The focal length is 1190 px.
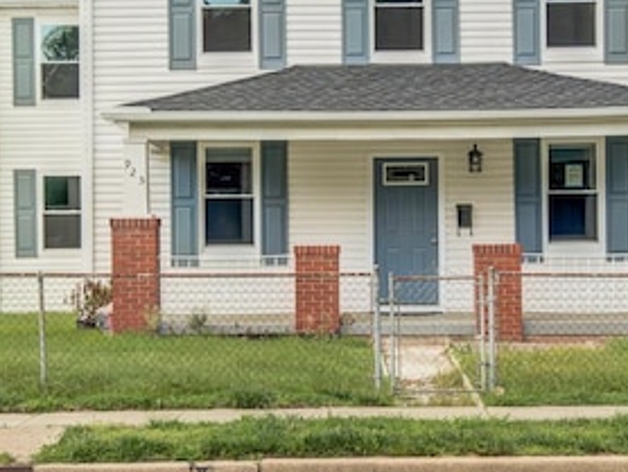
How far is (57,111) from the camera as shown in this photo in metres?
21.4

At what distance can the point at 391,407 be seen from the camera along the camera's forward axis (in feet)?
34.0

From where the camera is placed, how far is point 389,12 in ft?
60.2

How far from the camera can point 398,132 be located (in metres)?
16.3

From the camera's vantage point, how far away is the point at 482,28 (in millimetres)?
18160

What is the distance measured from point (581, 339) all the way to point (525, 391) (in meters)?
4.86

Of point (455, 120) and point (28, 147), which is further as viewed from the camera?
point (28, 147)

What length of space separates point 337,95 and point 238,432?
8.79 m

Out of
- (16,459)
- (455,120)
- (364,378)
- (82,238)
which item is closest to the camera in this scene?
(16,459)

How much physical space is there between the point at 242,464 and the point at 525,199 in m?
9.93

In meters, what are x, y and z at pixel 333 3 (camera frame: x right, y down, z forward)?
(0.30, -3.63, 18.36)

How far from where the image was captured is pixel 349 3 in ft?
60.0

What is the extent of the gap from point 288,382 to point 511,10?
29.9ft

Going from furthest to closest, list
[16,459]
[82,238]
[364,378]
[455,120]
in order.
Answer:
[82,238] → [455,120] → [364,378] → [16,459]

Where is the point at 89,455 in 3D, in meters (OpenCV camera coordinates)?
(-1.59, 1.55, 8.70)

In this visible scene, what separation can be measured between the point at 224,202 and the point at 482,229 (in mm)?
3902

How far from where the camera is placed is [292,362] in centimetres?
1232

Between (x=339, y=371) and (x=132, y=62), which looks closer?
(x=339, y=371)

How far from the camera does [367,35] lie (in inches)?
721

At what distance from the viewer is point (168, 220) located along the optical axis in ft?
59.2

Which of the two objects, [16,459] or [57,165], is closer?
[16,459]

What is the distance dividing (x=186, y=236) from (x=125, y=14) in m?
3.63

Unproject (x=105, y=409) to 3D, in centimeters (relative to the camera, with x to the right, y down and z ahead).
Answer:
(-183, 152, 1070)
